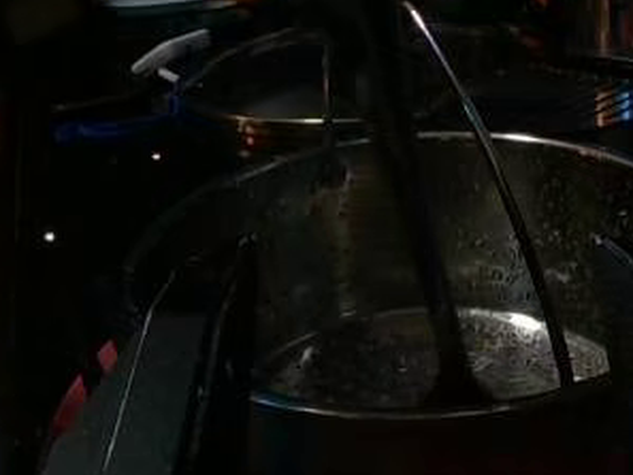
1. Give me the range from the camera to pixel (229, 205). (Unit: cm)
~25.8 centimeters.
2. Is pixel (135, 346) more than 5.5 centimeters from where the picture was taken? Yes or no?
Yes.
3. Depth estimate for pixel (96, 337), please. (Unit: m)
~0.320 meters.
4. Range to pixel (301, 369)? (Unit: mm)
~264 millimeters.
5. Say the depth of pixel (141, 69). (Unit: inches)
~26.5 inches.
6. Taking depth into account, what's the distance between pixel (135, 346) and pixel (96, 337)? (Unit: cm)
~24.5 centimeters.
